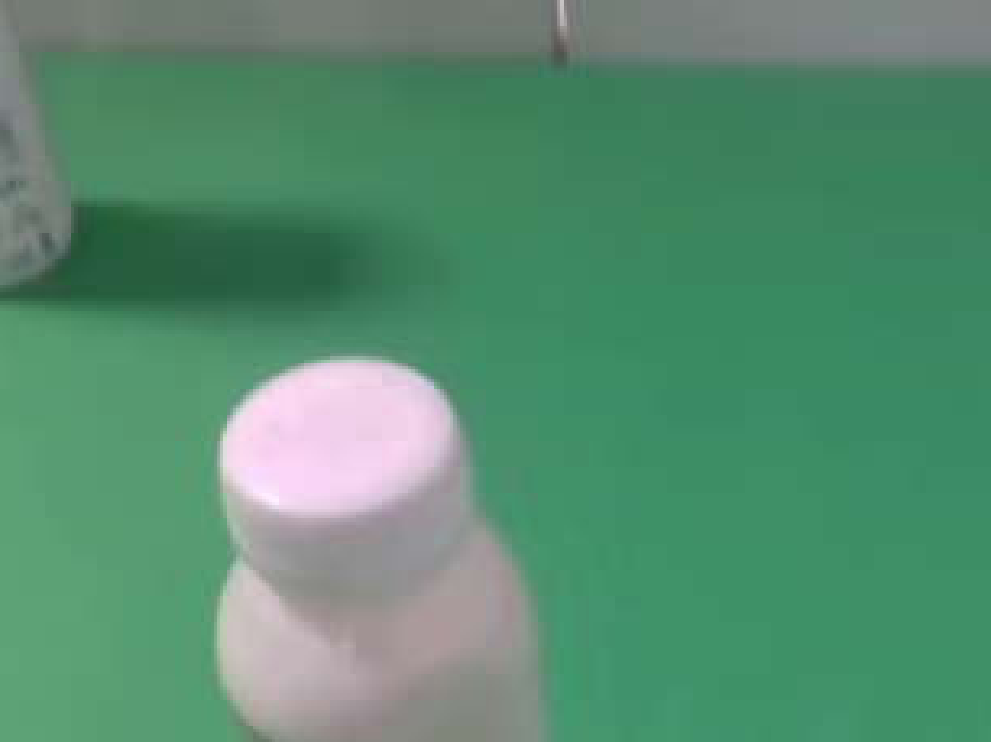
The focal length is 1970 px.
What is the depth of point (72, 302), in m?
0.576
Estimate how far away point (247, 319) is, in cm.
57.0
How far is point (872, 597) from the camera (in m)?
0.488
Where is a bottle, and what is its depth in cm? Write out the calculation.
Position in the image: (377, 646)
Edge pixels: (246, 739), (535, 651)
Span in pixels = √((535 − 246)² + (739 − 651)²) = 302 px
Real span ≈ 5.0 cm
Distance from the camera = focal length × real span / span in pixels = 1970 × 5.0 / 302 = 32.6 cm
